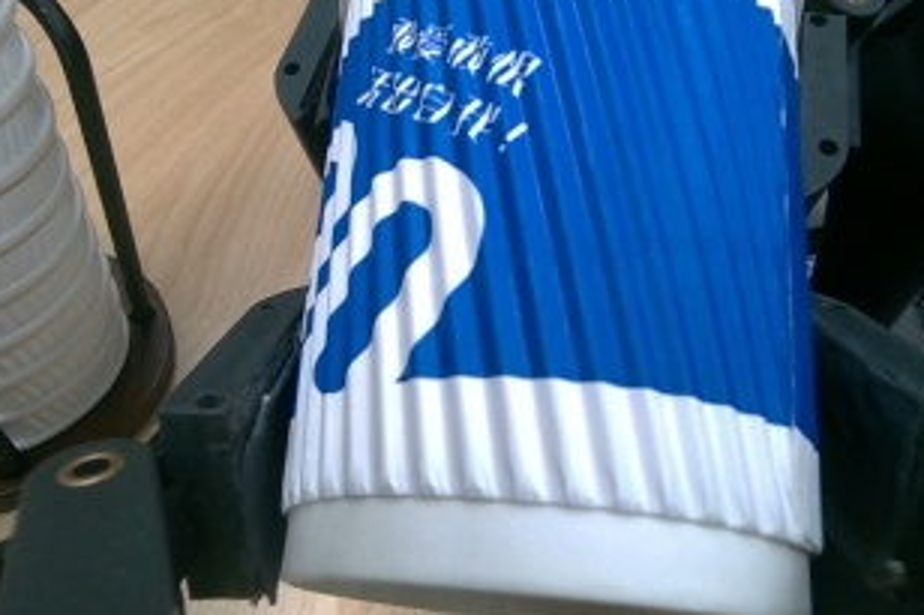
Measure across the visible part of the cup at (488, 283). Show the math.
True size: about 5.1 cm
Endpoints: (313, 283), (805, 283)
Apparent size = 805 - 313 = 492 px
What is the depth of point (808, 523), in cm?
6.1
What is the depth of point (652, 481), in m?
0.054
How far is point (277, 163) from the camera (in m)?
0.325
